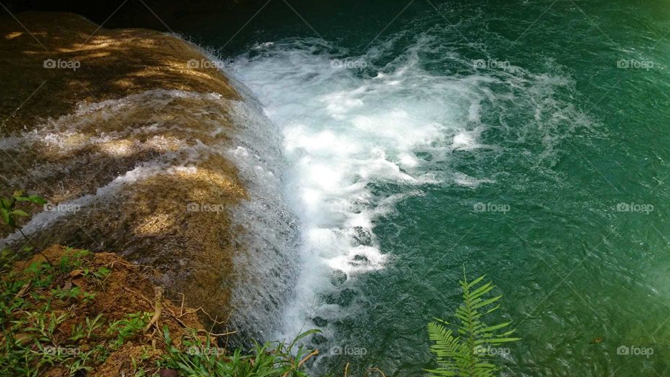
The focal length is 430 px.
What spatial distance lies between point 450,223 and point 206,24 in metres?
6.78

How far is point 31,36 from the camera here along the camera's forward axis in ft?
18.4

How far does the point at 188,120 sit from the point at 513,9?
7429 millimetres

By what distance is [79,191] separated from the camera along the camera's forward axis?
3768 mm

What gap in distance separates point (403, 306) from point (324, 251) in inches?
40.4

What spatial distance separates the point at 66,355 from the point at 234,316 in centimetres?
123

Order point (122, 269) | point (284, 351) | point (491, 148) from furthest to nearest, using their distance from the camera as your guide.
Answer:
point (491, 148) > point (284, 351) > point (122, 269)

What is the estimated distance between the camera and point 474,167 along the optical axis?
5.58 m

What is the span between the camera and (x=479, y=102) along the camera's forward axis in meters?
6.61

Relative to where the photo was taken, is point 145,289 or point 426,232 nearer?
point 145,289

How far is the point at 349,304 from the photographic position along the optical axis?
13.7 ft

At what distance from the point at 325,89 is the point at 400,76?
4.39 ft

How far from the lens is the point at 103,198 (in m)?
3.71

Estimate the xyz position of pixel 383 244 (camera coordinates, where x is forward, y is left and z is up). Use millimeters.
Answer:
(4725, -538, -620)

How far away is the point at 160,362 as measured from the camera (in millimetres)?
2350

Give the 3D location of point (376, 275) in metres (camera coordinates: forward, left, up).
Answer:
(4.41, -0.43, -0.90)

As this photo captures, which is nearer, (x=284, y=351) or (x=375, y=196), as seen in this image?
(x=284, y=351)

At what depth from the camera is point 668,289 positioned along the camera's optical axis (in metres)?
4.29

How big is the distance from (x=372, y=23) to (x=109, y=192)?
6.78 meters

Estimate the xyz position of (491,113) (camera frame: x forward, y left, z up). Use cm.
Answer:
(640, -235, 112)

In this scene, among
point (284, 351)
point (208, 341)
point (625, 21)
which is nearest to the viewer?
point (208, 341)

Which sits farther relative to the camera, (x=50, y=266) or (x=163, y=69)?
(x=163, y=69)

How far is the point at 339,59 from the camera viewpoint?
789 cm
